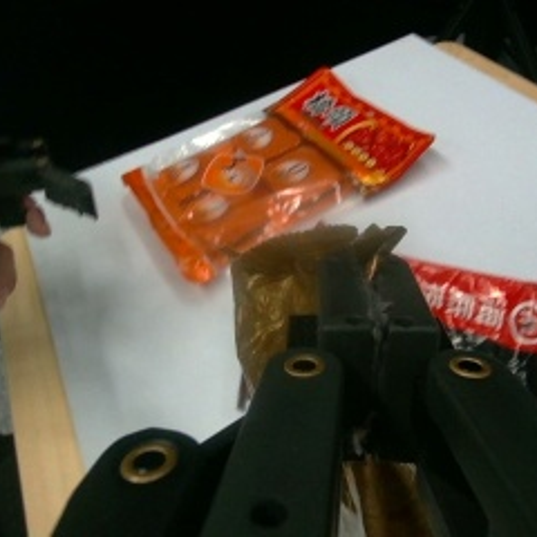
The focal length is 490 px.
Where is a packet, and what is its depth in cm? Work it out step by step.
Position in the image: (325, 151)
Opposite edges: (158, 232), (383, 112)
Size in pixels = sqrt((383 - 158)**2 + (232 - 112)**2) = 255 px
Actual size ~ 24.8 cm
Distance from the camera = focal length * actual size / size in pixels = 490 * 24.8 / 255 = 47.7 cm
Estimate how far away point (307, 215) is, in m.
0.420
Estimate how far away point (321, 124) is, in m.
0.499
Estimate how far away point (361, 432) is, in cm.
8.2
